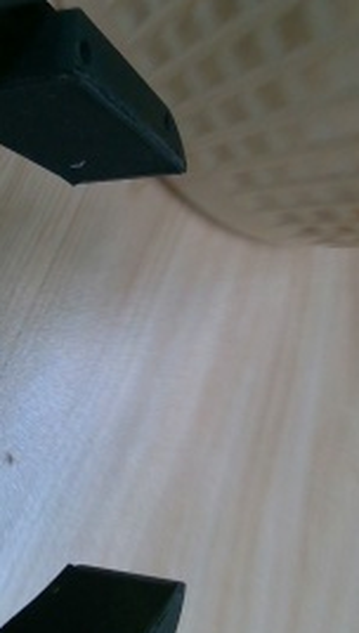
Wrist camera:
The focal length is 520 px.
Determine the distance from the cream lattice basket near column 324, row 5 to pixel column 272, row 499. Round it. 17cm
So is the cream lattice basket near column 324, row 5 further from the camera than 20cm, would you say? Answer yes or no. no
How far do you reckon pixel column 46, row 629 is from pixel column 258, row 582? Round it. 14cm
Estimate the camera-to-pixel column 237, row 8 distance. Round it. 11cm
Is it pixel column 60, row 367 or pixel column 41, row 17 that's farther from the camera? pixel column 60, row 367
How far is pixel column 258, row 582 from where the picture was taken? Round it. 20cm
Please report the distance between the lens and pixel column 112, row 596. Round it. 8cm
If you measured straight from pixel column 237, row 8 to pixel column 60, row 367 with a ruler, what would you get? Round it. 10cm
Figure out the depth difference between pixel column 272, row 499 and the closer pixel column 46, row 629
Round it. 12cm
